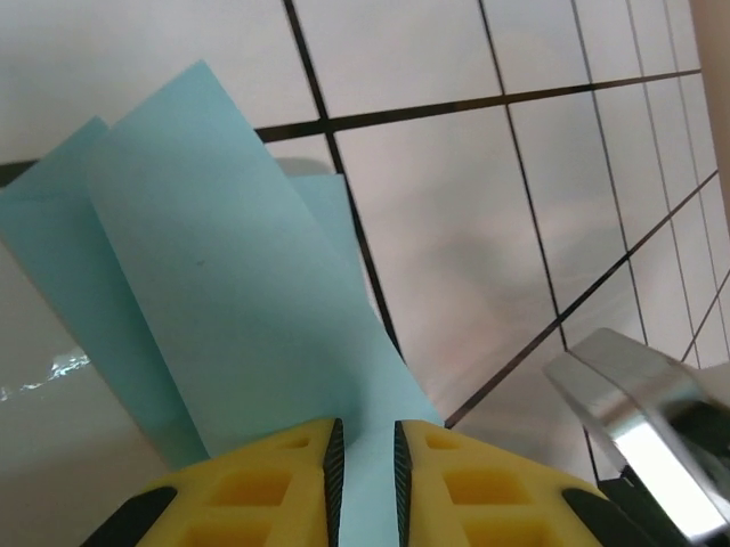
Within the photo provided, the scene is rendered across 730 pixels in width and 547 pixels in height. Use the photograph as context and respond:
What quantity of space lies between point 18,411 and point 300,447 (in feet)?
0.157

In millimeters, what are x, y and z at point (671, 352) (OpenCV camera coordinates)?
(215, 53, 311)

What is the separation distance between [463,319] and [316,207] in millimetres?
70

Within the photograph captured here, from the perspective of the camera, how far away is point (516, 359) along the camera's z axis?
179 mm

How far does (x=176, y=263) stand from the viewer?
0.088 metres

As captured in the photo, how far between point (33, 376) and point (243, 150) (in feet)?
0.189

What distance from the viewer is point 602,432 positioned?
0.106 m

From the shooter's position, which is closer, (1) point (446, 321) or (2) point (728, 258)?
(1) point (446, 321)

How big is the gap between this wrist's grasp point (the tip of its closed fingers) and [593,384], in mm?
60

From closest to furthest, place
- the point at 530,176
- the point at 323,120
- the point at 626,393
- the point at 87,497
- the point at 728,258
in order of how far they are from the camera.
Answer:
the point at 87,497, the point at 626,393, the point at 323,120, the point at 530,176, the point at 728,258

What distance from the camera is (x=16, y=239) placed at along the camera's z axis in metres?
0.077

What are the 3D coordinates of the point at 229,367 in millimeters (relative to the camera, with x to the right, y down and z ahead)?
(-27, 19, 92)

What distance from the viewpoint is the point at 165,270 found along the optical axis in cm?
8.7

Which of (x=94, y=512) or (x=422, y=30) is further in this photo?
(x=422, y=30)

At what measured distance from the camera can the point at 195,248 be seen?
9.0 cm

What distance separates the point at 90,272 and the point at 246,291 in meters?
0.029

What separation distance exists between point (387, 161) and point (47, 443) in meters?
0.109

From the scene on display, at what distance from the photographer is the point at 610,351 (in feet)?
0.398

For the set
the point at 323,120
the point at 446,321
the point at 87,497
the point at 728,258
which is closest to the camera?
the point at 87,497

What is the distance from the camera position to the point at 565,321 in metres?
0.209

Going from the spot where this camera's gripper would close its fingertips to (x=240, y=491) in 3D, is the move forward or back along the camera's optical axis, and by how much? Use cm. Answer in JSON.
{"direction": "back", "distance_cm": 2.3}

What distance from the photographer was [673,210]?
343 mm

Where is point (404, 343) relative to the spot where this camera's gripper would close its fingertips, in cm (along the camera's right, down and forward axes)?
(1.1, -1.4, 4.4)

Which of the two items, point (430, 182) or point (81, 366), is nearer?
point (81, 366)

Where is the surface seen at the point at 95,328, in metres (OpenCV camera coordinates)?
(-0.050, 0.010, 0.084)

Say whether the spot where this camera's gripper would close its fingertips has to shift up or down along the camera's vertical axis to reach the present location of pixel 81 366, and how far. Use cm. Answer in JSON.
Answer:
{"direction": "up", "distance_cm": 1.8}
